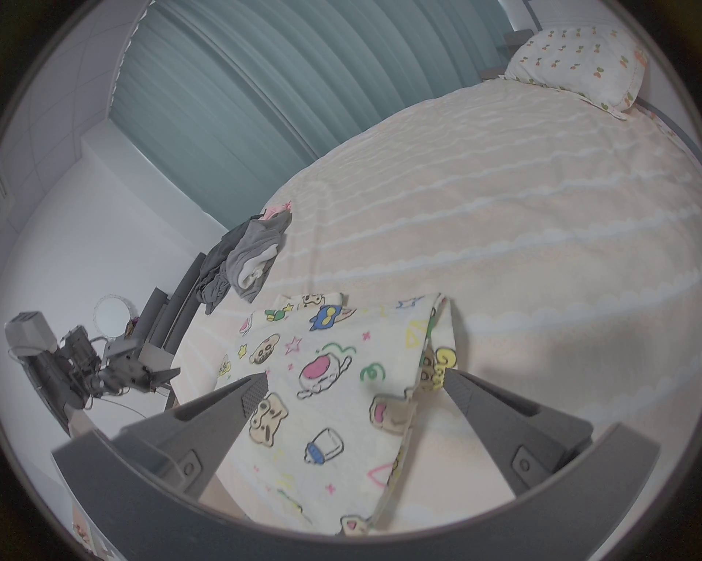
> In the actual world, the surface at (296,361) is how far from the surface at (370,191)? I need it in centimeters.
Roughly 35.1cm in a straight line.
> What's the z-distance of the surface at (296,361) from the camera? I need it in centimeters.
Looks like 17.9cm.
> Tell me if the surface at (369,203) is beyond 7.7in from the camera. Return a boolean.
true
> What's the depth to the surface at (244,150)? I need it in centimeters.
The camera is 134.0cm from the surface at (244,150).
